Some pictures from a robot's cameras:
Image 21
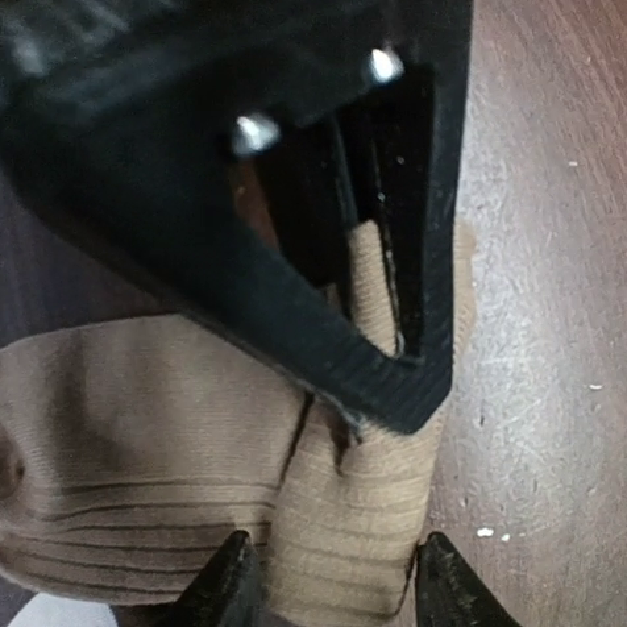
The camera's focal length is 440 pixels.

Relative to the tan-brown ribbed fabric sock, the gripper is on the right.
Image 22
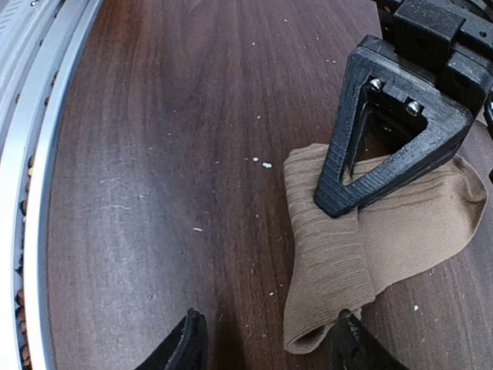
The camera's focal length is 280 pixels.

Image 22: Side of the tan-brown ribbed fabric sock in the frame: right.
